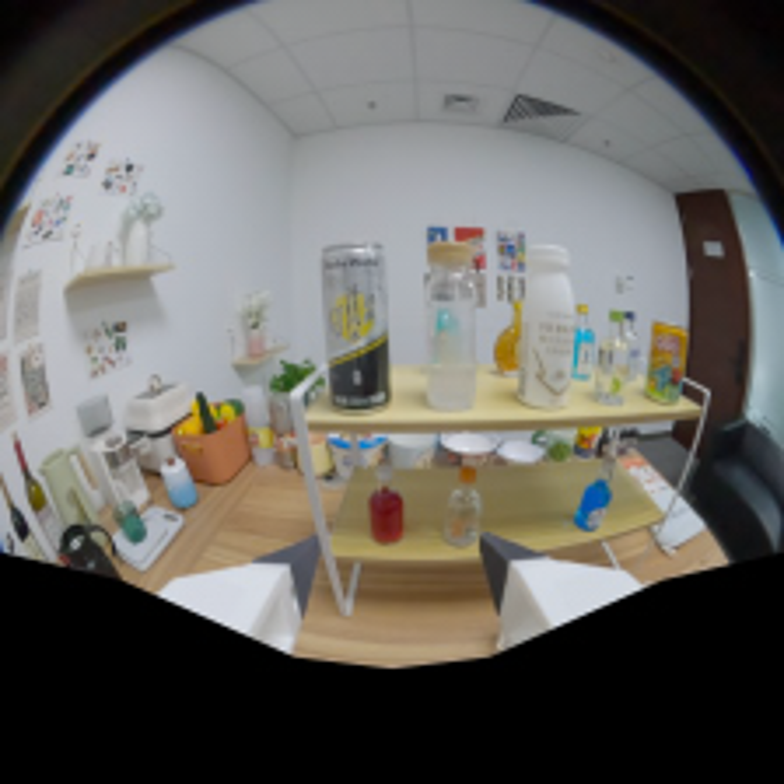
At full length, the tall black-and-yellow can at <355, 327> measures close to 133 mm.
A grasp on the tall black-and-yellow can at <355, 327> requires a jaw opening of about 49 mm.
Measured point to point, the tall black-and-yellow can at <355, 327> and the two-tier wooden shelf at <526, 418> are 162 mm apart.
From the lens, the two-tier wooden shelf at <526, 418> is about 244 mm away.
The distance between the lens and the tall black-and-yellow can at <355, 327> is 238 mm.
